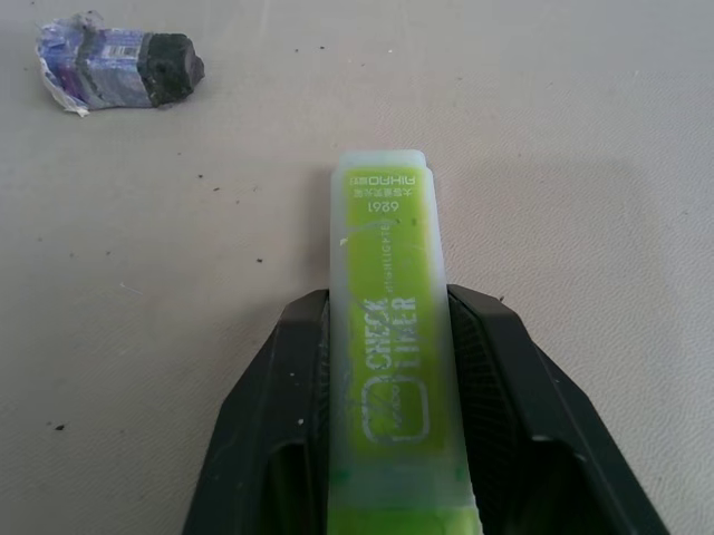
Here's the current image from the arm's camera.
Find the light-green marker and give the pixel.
(384, 333)
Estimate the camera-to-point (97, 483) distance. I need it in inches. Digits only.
3.4
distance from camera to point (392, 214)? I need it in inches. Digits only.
3.8
